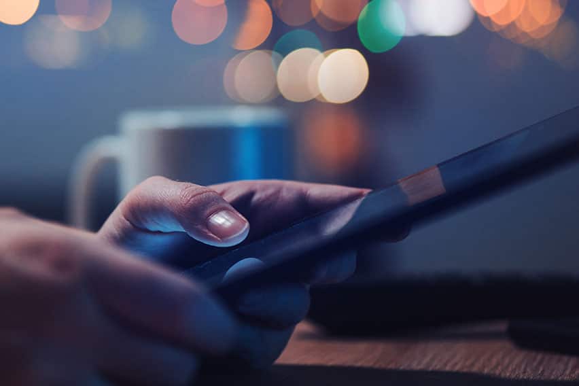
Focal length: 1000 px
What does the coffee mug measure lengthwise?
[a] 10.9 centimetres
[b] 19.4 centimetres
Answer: [a]
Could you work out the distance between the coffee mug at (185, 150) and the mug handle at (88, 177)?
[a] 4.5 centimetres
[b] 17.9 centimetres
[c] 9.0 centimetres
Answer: [c]
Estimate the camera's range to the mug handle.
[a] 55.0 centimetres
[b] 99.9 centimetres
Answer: [a]
